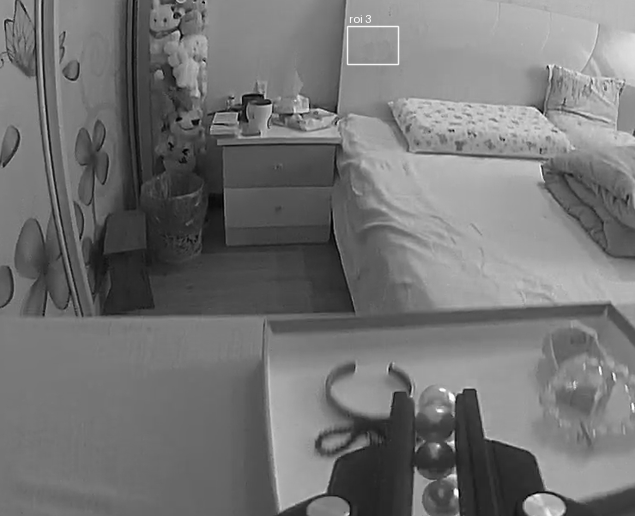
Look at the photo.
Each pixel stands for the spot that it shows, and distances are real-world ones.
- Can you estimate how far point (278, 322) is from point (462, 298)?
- ~28.1 inches.
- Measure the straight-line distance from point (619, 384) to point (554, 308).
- ~4.2 inches.
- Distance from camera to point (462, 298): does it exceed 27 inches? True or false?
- True.
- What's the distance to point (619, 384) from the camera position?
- ~14.1 inches.
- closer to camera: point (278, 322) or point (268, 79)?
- Point (278, 322).
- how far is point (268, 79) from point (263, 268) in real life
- ~31.9 inches.
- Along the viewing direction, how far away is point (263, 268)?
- ~78.5 inches.
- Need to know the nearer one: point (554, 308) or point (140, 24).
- Point (554, 308).
